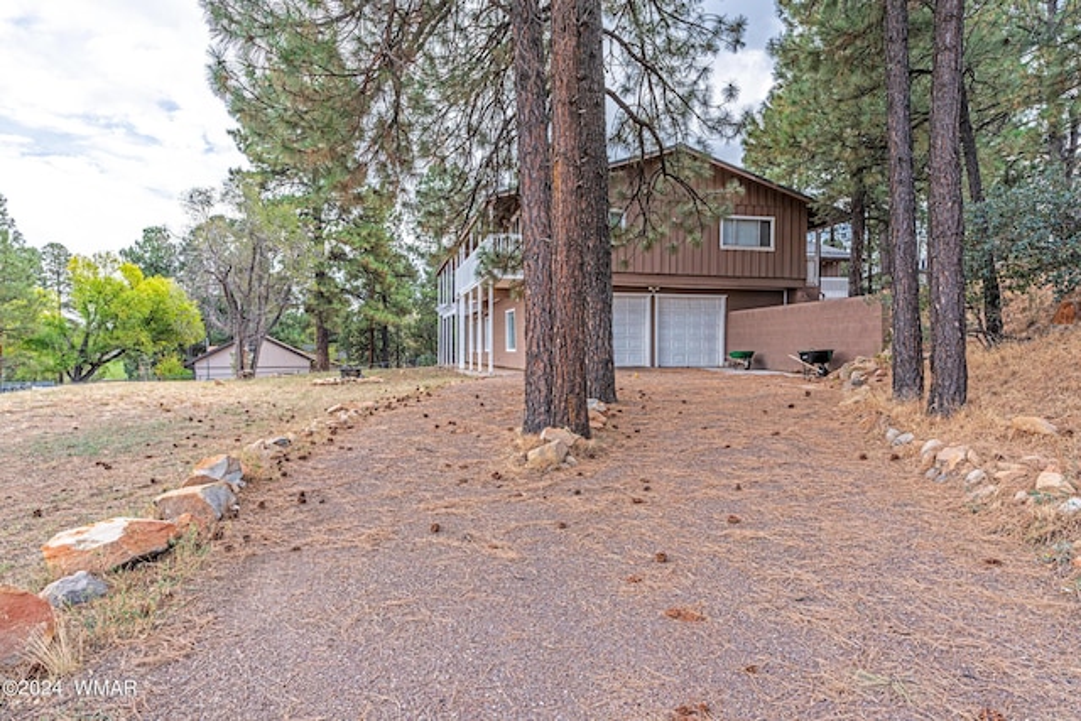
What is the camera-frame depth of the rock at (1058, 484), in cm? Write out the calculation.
Opposite edges: (1034, 487), (1076, 491)
Physical size across the view ≈ 21.9 cm
Size in the image = √((1076 - 1034)² + (491 - 487)²) = 42 px
Focal length ≈ 560 px
Depth = focal length × physical size / size in the image = 560 × 21.9 / 42 = 292.0 cm
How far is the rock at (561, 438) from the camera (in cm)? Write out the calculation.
Opposite edges: (541, 432), (581, 440)
Physical size across the view ≈ 32.7 cm
Size in the image = √((581 - 541)² + (440 - 432)²) = 41 px
Depth = focal length × physical size / size in the image = 560 × 32.7 / 41 = 446.6 cm
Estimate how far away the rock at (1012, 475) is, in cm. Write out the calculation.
Opposite edges: (993, 479), (1027, 471)
Physical size across the view ≈ 20.0 cm
Size in the image = √((1027 - 993)² + (479 - 471)²) = 35 px
Depth = focal length × physical size / size in the image = 560 × 20.0 / 35 = 320.0 cm
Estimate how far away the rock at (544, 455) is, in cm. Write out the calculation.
Opposite edges: (525, 462), (568, 449)
Physical size across the view ≈ 33.3 cm
Size in the image = √((568 - 525)² + (462 - 449)²) = 45 px
Depth = focal length × physical size / size in the image = 560 × 33.3 / 45 = 414.4 cm
